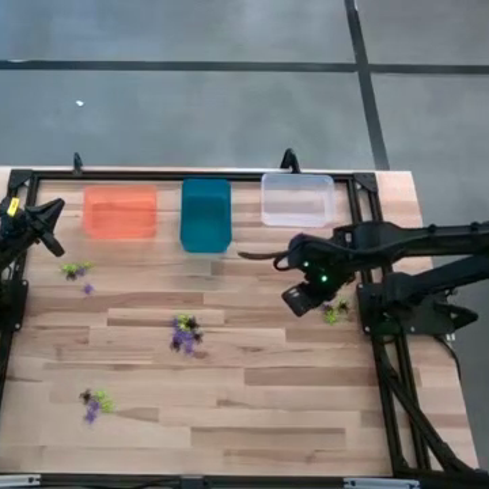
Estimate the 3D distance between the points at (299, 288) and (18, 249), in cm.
57.6
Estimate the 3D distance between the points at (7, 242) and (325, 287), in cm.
64.2
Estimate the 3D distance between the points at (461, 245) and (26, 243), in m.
0.798
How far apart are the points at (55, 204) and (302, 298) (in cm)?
55.7
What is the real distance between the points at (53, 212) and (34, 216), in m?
0.043
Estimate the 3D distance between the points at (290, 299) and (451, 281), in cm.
29.9
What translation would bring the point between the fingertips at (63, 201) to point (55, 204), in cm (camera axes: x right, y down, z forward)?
-1.5, 0.7, -1.1
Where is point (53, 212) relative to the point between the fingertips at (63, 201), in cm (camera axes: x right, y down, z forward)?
-1.3, 2.6, -2.7
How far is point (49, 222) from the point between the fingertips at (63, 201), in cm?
5.5
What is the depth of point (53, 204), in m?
0.947
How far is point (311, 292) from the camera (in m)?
0.850
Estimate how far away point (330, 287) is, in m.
0.830
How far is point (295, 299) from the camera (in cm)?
82.3
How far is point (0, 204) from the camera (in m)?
0.869
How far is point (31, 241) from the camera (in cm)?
91.4
